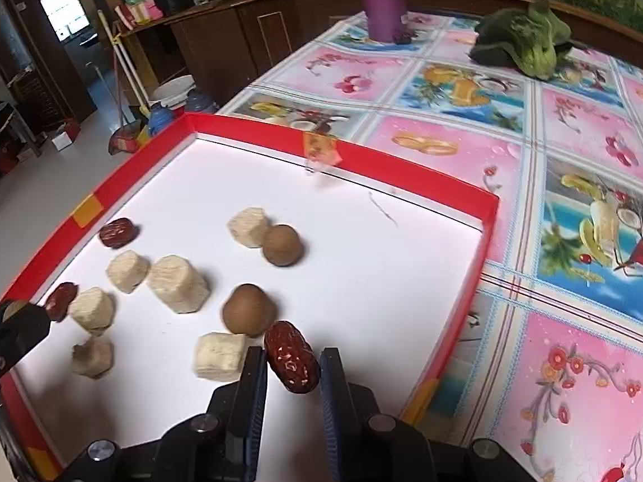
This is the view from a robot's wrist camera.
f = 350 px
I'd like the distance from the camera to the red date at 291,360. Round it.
It's roughly 11 centimetres from the lens.

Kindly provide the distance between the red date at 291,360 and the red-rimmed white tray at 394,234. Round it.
Around 11 centimetres, point to point.

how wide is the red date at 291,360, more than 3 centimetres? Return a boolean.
False

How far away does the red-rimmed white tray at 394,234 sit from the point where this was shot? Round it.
It's roughly 19 centimetres from the lens.

